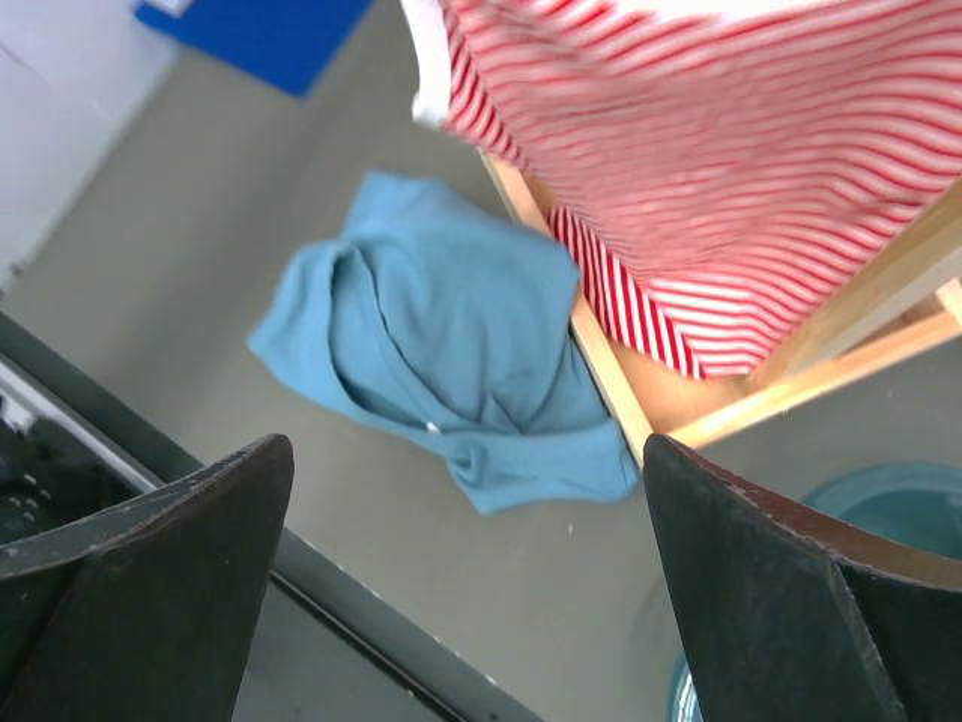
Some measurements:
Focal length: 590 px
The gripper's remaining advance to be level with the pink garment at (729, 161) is 17.6 cm.
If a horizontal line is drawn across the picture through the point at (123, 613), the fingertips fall above it.
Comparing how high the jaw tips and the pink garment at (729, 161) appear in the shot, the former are lower.
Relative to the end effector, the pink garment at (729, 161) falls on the right.
